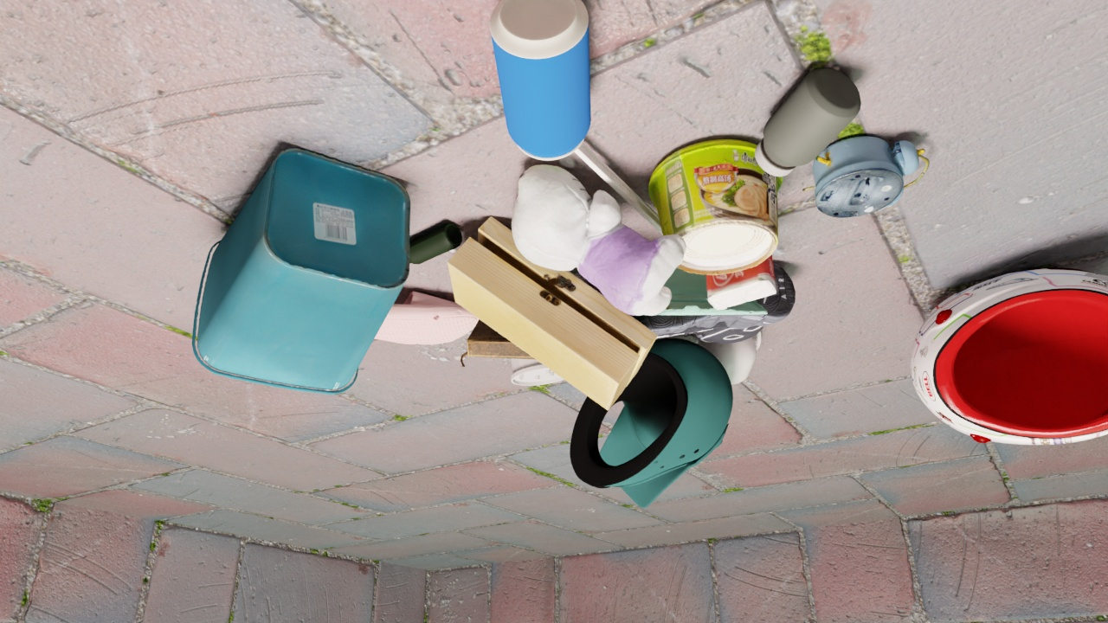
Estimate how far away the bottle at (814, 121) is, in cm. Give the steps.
Edges: (848, 75), (763, 170)
Actual size ≈ 12.3 cm
Apparent size = √((848 - 763)² + (170 - 75)²) = 127 px
Focal length ≈ 790 px
Distance from the camera = focal length · actual size / apparent size = 790 · 12.3 / 127 = 76.5 cm
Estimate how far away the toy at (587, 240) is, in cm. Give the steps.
Edges: (513, 208), (671, 291)
Actual size ≈ 19.5 cm
Apparent size = √((671 - 513)² + (291 - 208)²) = 178 px
Distance from the camera = focal length · actual size / apparent size = 790 · 19.5 / 178 = 86.5 cm
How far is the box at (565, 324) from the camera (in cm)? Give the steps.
Edges: (458, 247), (635, 376)
Actual size ≈ 26.8 cm
Apparent size = √((635 - 458)² + (376 - 247)²) = 219 px
Distance from the camera = focal length · actual size / apparent size = 790 · 26.8 / 219 = 96.7 cm
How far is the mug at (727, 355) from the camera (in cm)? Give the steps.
Edges: (700, 344), (760, 344)
Actual size ≈ 9.4 cm
Apparent size = 760 - 700 = 60 px
Distance from the camera = focal length · actual size / apparent size = 790 · 9.4 / 60 = 123.8 cm
